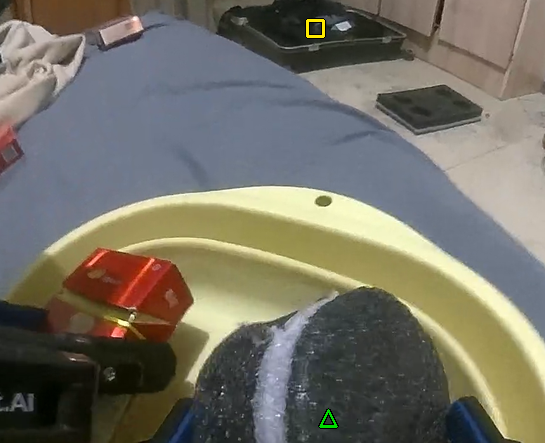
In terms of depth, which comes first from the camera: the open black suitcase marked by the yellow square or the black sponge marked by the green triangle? The black sponge.
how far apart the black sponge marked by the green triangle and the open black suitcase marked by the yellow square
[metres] About 1.85 m.
